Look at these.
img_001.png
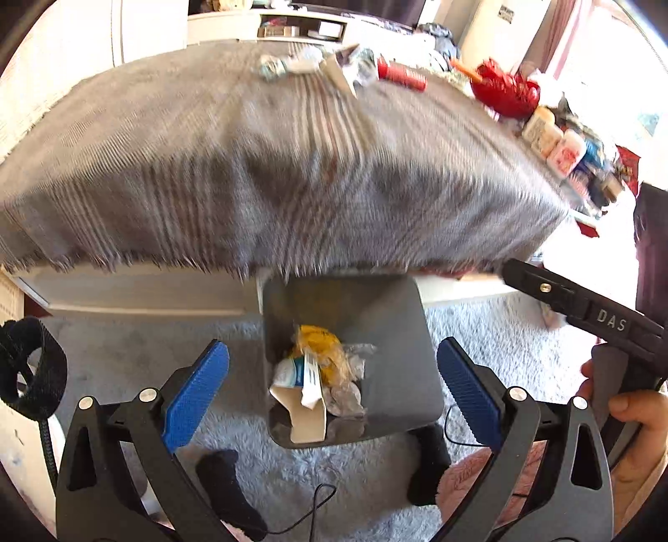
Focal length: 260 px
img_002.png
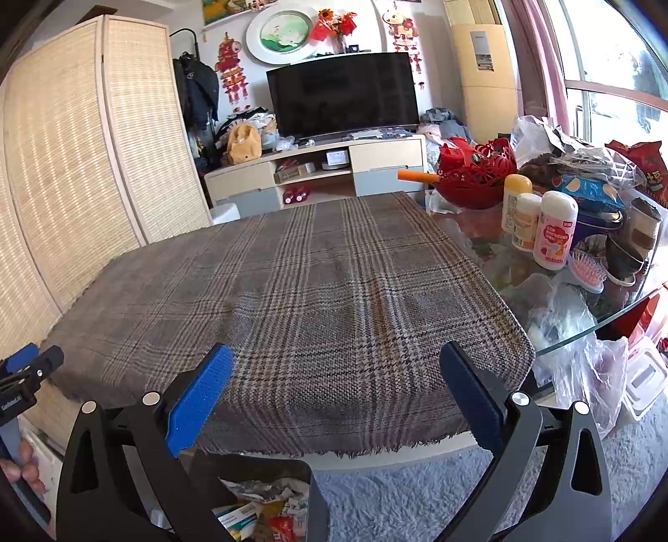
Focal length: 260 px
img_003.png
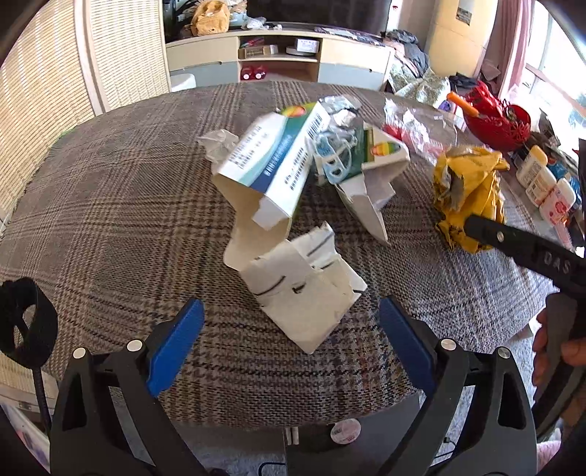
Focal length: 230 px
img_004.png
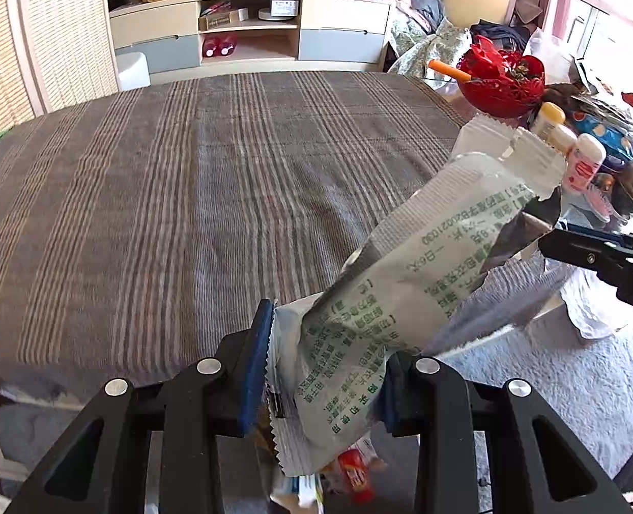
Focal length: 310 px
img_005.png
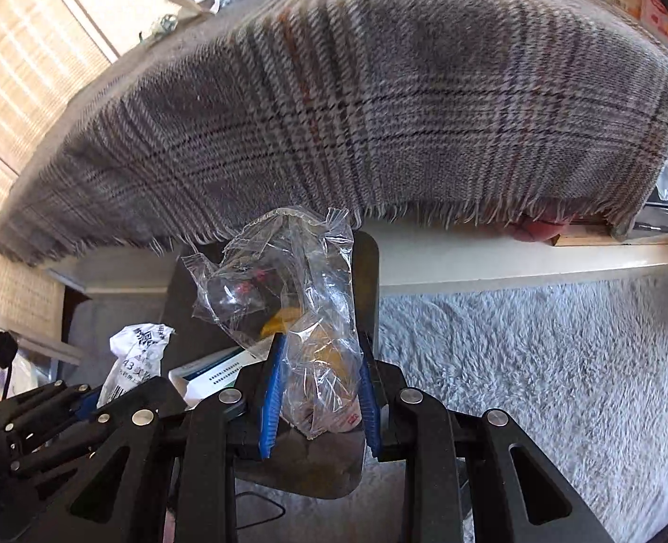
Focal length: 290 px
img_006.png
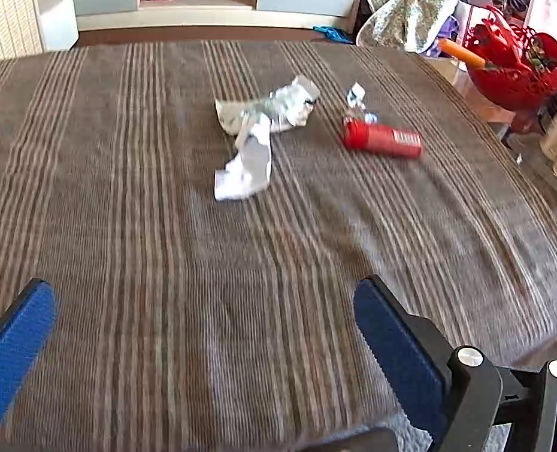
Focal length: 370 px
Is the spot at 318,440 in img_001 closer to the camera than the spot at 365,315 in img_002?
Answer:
yep
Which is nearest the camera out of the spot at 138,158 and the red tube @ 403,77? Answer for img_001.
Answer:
the spot at 138,158
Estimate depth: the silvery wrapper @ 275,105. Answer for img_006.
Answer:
15 in
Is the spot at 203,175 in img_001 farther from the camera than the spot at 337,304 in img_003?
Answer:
yep
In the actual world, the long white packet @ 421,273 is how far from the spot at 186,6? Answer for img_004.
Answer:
64 in
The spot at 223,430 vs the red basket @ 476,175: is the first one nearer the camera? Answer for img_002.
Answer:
yep
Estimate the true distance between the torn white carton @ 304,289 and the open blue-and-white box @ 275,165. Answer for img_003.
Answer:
3 in
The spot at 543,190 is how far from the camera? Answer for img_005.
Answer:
6 in
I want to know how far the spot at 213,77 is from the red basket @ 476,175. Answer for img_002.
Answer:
84 in
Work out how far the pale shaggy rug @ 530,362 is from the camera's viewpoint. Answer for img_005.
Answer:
13 in
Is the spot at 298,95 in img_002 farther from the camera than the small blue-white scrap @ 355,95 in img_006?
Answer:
yep
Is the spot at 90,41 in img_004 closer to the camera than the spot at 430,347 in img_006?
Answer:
nope
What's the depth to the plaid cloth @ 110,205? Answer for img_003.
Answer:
7 in
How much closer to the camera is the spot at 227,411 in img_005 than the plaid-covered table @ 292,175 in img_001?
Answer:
4 in
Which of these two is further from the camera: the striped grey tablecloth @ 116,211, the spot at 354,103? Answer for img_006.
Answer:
the spot at 354,103
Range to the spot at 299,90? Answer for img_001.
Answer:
9 in
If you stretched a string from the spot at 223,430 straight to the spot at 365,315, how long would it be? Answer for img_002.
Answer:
9 in
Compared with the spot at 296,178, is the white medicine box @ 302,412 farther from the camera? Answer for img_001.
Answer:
yep
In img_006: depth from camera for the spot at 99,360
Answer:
9 in
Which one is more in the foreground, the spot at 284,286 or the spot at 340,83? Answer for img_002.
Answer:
the spot at 284,286
